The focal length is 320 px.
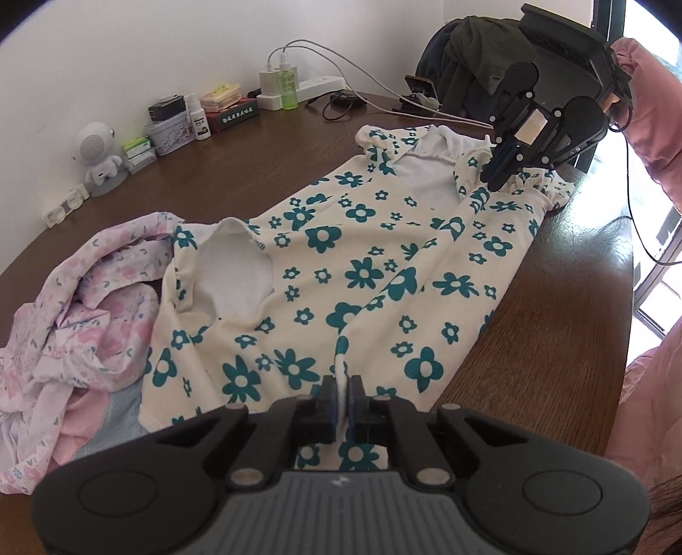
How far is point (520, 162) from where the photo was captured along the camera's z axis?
24.7 cm

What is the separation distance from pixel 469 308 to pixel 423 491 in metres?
0.185

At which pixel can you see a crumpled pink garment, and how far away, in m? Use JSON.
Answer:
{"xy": [85, 299], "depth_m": 0.201}

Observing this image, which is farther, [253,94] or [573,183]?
[253,94]

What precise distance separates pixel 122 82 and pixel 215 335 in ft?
1.843

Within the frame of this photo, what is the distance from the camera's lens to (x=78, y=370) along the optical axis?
162 millimetres

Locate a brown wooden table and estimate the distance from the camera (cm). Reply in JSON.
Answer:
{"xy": [554, 342], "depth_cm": 21.7}

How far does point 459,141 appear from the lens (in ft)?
1.287

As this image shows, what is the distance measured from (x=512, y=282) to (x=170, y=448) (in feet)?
0.917

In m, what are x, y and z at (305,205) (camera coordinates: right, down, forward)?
(-0.038, -0.110, 0.324)

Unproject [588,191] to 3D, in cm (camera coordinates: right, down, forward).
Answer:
(39.1, -18.6, 36.5)

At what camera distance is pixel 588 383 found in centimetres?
19.2

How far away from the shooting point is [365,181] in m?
0.345

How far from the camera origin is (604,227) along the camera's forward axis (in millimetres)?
311

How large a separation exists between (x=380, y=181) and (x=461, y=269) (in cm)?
15.0

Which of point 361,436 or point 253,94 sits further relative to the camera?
point 253,94

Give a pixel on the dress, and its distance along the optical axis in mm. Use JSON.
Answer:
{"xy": [362, 265], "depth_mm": 261}

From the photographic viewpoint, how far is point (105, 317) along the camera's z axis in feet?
0.655

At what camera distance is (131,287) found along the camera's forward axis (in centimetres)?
23.1

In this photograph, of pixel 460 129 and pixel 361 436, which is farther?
pixel 460 129
